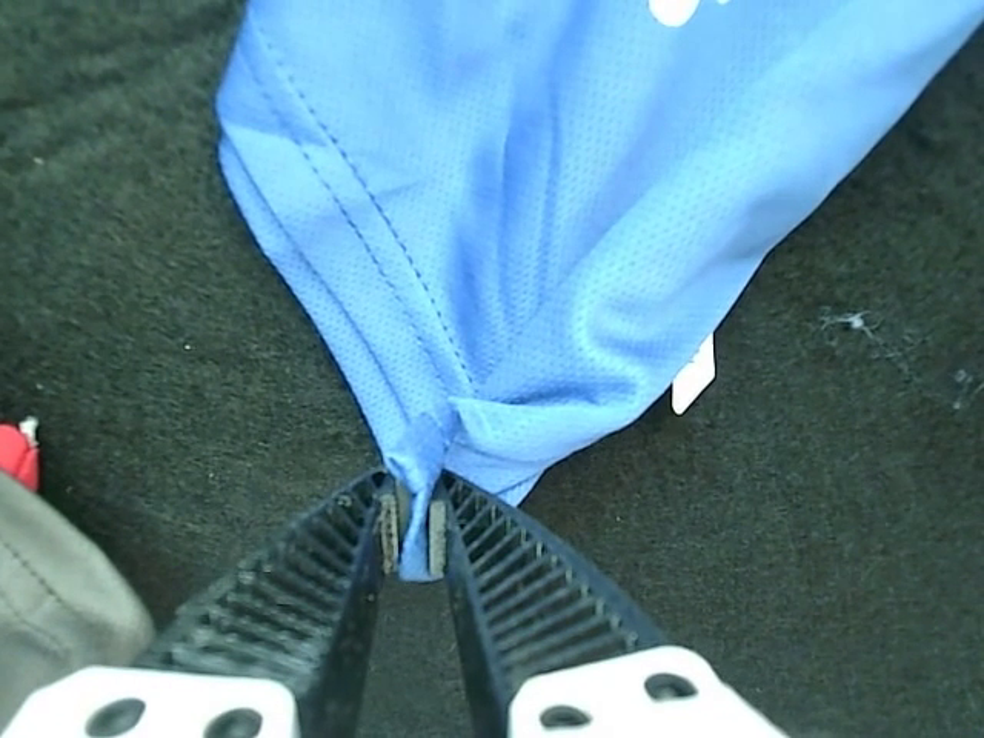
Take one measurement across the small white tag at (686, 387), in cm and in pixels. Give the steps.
Physical span ≈ 1.5 cm
Edges: (672, 406), (714, 353)
Span in pixels = √((714 − 672)² + (406 − 353)²) = 68 px
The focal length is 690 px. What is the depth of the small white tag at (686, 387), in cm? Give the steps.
Distance from the camera = focal length × physical span / span in pixels = 690 × 1.5 / 68 = 15.2 cm
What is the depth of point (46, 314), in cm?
18.4
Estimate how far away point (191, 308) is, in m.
0.178
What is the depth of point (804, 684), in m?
0.162
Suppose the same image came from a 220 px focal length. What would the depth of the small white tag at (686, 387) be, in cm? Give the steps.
Distance from the camera = focal length × physical span / span in pixels = 220 × 1.5 / 68 = 4.9 cm
